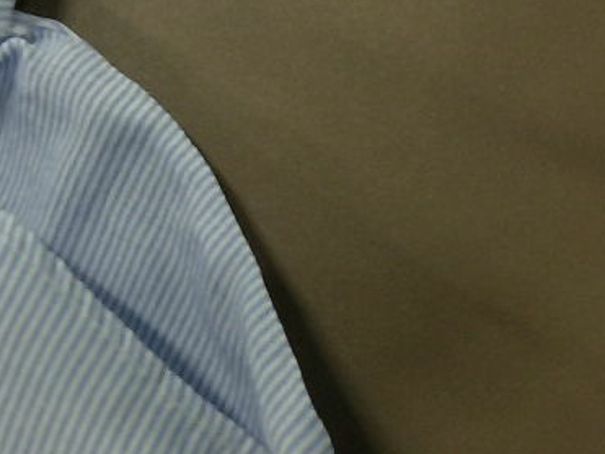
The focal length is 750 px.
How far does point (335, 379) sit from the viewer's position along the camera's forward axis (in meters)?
0.17

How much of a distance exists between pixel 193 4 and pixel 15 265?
77 mm

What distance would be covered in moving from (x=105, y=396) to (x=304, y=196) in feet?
0.20

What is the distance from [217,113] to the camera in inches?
7.12

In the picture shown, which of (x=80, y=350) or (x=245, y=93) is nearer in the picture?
(x=80, y=350)

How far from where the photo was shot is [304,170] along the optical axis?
0.18 meters

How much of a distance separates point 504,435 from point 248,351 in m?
0.06

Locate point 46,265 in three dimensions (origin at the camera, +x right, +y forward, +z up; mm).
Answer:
(-56, 161, -8)

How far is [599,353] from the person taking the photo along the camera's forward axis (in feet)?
0.53

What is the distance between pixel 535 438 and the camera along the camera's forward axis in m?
0.16

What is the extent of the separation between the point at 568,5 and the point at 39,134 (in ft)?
0.41

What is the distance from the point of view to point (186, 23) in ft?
0.60

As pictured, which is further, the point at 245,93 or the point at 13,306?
the point at 245,93

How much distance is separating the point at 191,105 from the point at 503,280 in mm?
82

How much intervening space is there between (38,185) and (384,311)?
8.9cm

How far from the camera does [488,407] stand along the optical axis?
16.6 cm

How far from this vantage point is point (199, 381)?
17.7cm

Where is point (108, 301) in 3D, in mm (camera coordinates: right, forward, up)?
(-47, 179, -18)

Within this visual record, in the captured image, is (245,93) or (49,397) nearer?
(49,397)

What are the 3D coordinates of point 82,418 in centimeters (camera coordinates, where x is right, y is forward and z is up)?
(-4.6, 15.7, -4.1)

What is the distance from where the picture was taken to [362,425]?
0.560 ft
